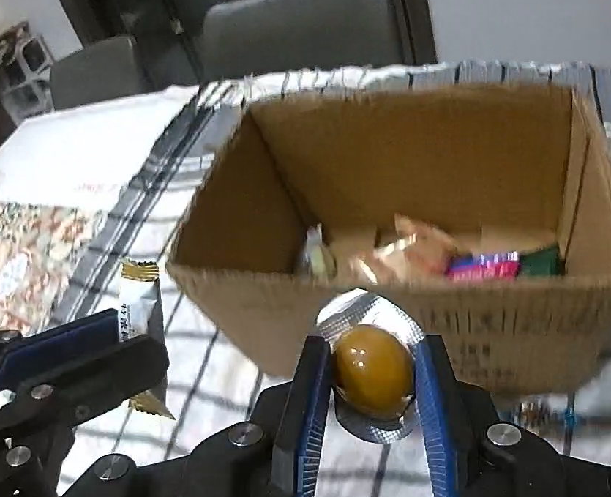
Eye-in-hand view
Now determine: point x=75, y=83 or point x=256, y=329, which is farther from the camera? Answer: point x=75, y=83
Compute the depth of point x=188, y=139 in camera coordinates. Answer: 64.0 cm
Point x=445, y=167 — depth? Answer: 31.3 cm
